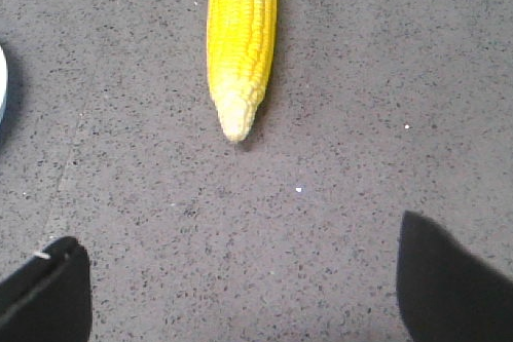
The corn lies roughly 24 cm from the fingertips.
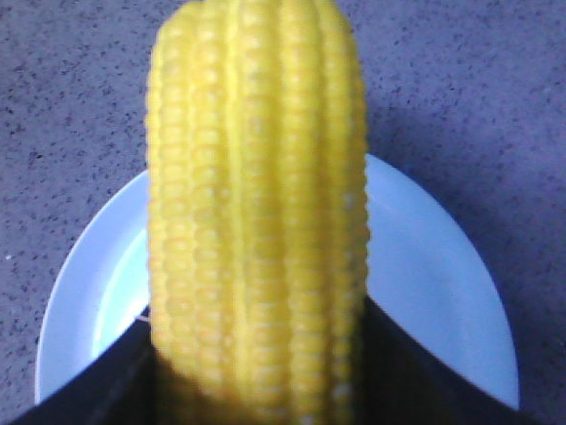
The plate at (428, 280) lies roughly 10 cm from the fingertips.
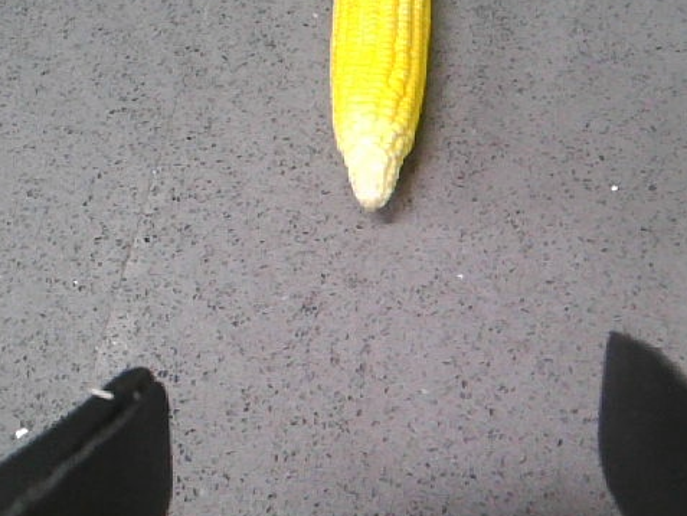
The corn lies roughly 26 cm from the fingertips.
